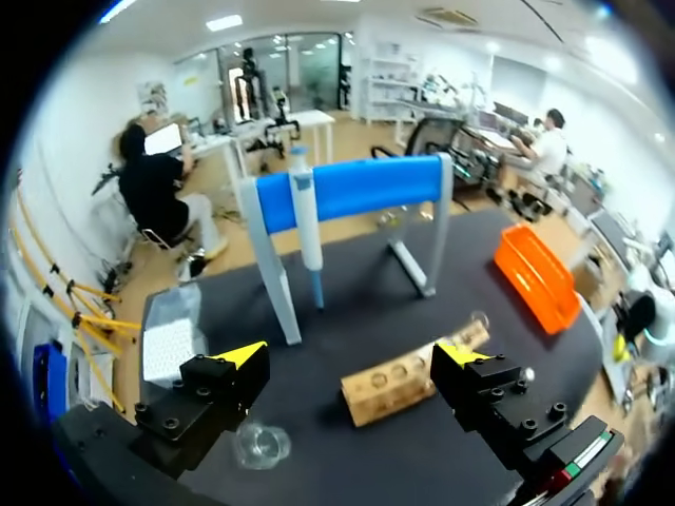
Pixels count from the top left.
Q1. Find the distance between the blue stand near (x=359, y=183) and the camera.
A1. Depth: 10.6 in.

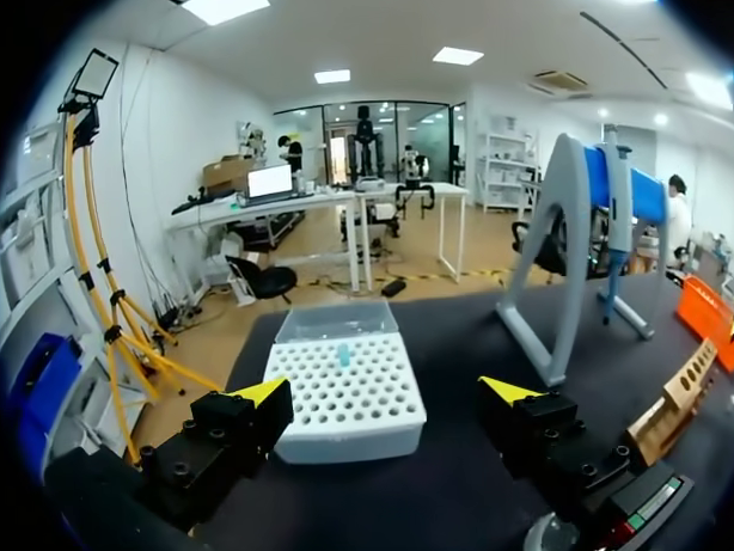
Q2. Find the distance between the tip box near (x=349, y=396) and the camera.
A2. Depth: 7.1 in.

